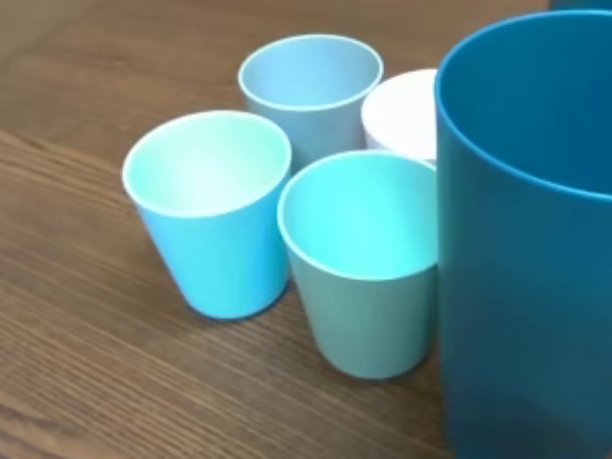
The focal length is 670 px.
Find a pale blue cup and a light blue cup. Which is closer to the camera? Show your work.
Pale blue cup: pixel (311, 76), depth ≈ 38.8 cm
Light blue cup: pixel (207, 168), depth ≈ 33.7 cm
Comparison: 33.7 < 38.8
Answer: light blue cup
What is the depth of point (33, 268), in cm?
37.7
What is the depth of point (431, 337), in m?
0.299
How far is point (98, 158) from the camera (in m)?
0.451
